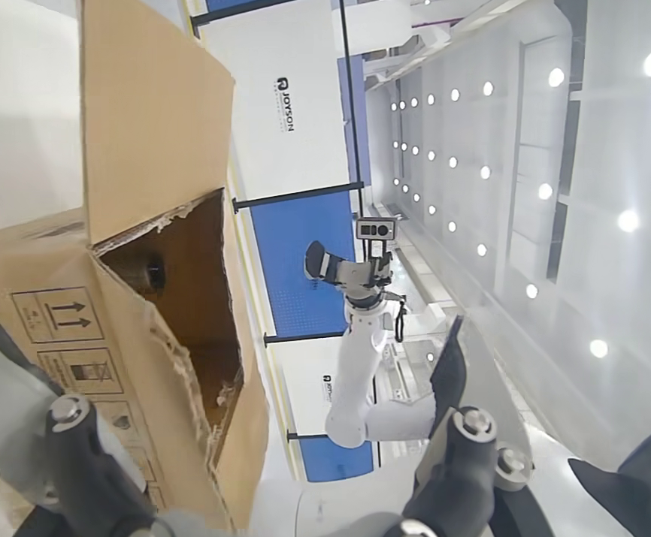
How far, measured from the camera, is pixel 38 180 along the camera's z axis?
1.094 feet

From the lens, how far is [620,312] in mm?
4677

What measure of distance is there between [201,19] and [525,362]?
617.2 centimetres

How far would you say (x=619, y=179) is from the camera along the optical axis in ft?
15.38

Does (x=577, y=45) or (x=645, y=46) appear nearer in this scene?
(x=645, y=46)

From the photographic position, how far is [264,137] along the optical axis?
119.33 inches

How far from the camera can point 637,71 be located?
174.13 inches

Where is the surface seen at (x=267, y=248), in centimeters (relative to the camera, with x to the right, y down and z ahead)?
(-54.3, -19.2, 340.7)

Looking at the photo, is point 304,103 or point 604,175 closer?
point 304,103

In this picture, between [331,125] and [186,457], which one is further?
[331,125]

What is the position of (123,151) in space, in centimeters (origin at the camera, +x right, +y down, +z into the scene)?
(-10.8, -6.4, 18.7)

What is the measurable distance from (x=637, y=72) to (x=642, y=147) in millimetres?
856

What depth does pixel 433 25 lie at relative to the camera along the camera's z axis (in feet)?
19.20

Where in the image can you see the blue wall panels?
(296, 254)

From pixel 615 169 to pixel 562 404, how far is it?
3167 millimetres

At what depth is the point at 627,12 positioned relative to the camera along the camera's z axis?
4.45 metres

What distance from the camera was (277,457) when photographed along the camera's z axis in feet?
11.99

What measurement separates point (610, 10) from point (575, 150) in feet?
5.33
